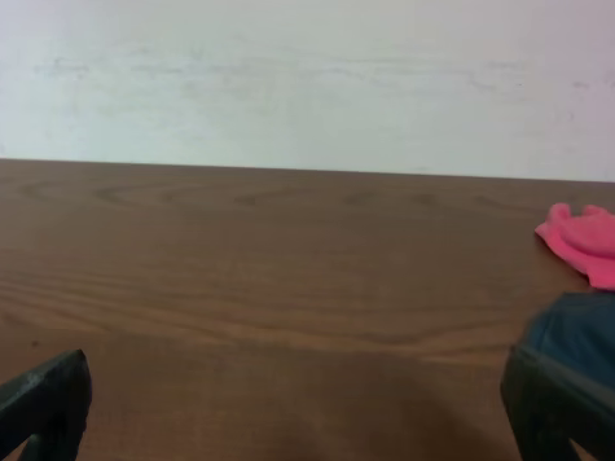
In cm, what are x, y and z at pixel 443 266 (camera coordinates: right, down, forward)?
(13.1, 3.4, 41.2)

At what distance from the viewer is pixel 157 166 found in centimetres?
61.6

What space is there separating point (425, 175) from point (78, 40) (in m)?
0.504

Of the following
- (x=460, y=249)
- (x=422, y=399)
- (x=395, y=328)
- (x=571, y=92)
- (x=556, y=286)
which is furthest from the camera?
(x=571, y=92)

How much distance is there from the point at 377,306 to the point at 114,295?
0.760ft

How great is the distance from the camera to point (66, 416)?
0.085 metres

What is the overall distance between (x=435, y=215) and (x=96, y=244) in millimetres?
379

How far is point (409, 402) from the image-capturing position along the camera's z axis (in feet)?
0.923

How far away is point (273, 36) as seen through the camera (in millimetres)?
521

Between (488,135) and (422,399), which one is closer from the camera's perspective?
(422,399)

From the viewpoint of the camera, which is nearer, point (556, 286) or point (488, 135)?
point (556, 286)

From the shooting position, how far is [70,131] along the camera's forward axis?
1.993 feet

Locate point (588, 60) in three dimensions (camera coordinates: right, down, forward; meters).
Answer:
(0.332, -0.201, 0.503)

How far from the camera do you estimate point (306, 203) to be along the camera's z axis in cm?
51.8

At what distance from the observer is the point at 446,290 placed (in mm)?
379

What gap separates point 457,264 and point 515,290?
0.055 m

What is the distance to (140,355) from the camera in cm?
31.1

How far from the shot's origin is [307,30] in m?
0.514

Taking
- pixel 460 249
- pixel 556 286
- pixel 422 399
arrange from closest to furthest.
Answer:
1. pixel 422 399
2. pixel 556 286
3. pixel 460 249

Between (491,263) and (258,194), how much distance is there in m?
0.283

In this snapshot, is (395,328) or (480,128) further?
(480,128)

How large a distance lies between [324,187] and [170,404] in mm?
350

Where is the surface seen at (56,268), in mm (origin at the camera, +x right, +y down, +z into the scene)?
(-246, 37, 401)
